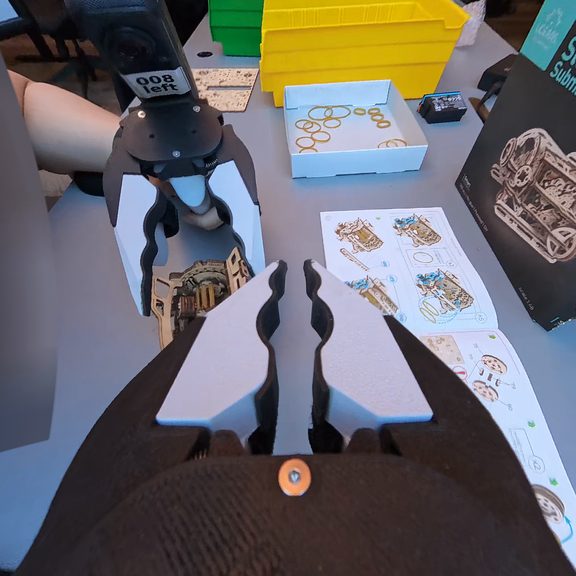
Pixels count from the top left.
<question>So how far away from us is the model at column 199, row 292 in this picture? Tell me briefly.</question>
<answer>Maybe 200 mm.</answer>
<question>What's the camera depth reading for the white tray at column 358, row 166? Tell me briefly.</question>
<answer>Looks like 344 mm.</answer>
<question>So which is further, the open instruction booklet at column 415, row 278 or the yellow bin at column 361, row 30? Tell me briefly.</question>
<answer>Farther: the yellow bin</answer>
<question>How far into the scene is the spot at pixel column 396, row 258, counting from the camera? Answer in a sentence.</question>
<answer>That's 274 mm.</answer>
